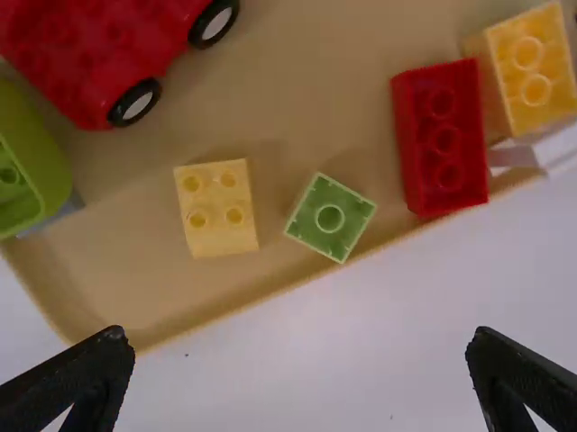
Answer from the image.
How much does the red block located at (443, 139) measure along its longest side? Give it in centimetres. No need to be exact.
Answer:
Somewhere around 7 centimetres.
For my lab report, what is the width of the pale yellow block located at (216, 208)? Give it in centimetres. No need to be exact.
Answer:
I'd say 3 centimetres.
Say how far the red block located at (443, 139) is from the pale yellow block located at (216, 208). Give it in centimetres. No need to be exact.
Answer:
Best guess: 11 centimetres.
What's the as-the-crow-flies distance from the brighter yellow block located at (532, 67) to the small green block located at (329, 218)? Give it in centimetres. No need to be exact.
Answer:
Around 11 centimetres.
